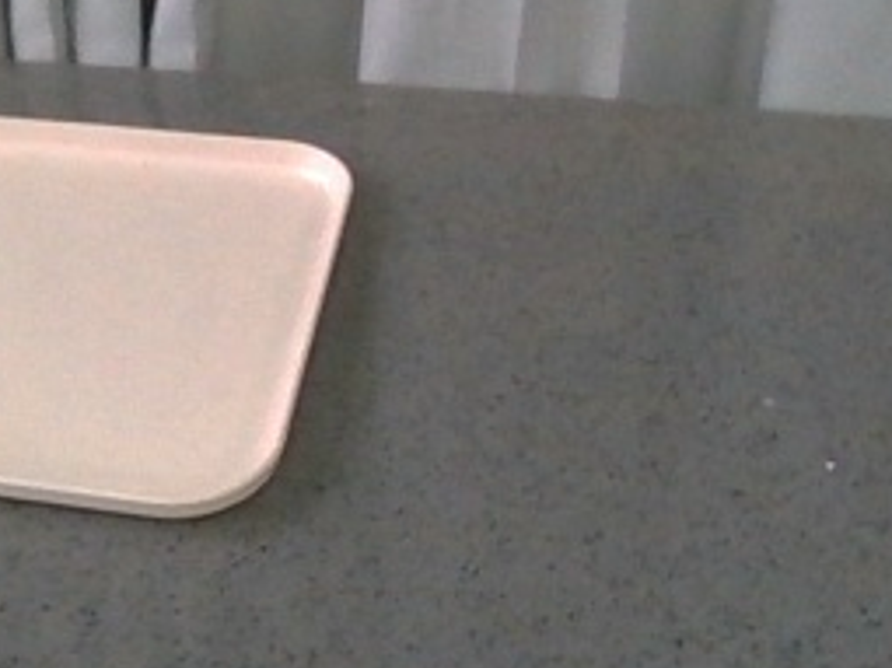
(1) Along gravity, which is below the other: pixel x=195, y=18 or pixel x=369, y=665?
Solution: Pixel x=369, y=665
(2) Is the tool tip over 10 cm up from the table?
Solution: Yes
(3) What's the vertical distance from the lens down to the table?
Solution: 31.2 cm
